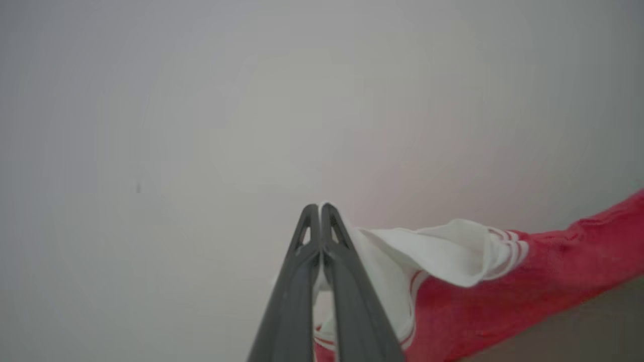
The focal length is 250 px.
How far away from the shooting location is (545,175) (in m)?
0.345

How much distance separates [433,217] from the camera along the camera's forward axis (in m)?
0.322

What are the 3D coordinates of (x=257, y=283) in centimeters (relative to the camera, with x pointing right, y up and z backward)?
(-9.1, -15.9, -34.6)

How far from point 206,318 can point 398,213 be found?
0.991ft

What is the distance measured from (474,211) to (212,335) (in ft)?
1.290

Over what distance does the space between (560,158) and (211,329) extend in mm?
546

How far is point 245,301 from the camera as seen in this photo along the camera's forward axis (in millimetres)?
339

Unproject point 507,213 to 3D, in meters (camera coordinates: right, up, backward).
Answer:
(0.254, -0.059, -0.335)

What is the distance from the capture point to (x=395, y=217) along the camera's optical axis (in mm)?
326

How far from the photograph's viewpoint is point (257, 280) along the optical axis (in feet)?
1.141

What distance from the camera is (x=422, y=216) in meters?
0.323

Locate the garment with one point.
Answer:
(503, 296)

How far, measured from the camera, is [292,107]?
1.235 ft

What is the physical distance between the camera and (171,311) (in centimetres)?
34.4

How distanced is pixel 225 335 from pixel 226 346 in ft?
0.057
